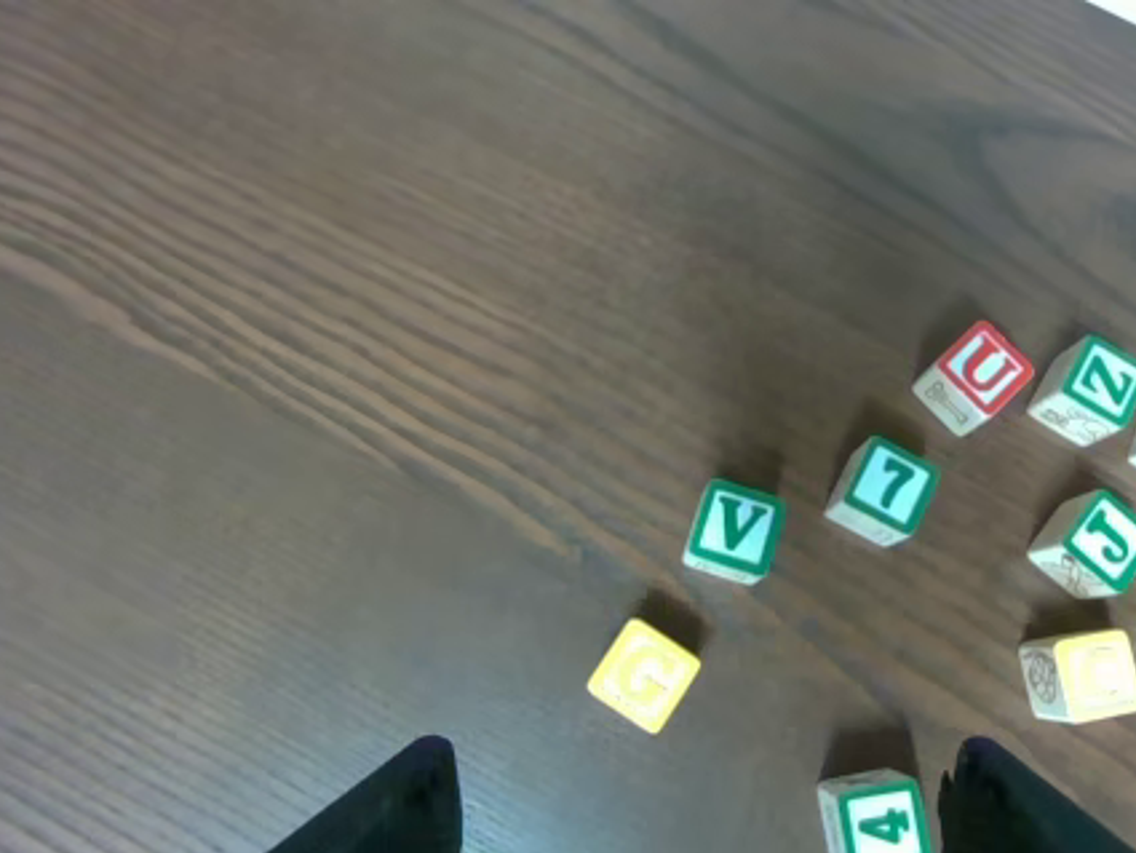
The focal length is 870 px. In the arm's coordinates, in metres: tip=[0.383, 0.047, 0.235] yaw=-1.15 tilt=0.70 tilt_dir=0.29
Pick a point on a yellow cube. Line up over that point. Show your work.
Yellow cube: pixel (642, 672)
Spot straight below the gripper: (624, 720)
Gap right in the image ≈ 0.006 m
Gap up in the image ≈ 0.016 m
Image right, in the arm's axes = (cos(yaw), sin(yaw)) = (cos(-1.15), sin(-1.15)) = (0.408, -0.913)
Image up, in the arm's axes = (-sin(yaw), cos(yaw)) = (0.913, 0.408)
Move = gap right · image right + gap up · image up = 0.006 · (0.408, -0.913) + 0.016 · (0.913, 0.408) = (0.017, 0.001) m
Goal = tip + move = (0.383, 0.047) + (0.017, 0.001) = (0.400, 0.048) m
Length of the move = √(0.017² + 0.001²) = 0.017 m
Lined up before moving (within 0.02 m)? 0.017 < 0.02, so yes
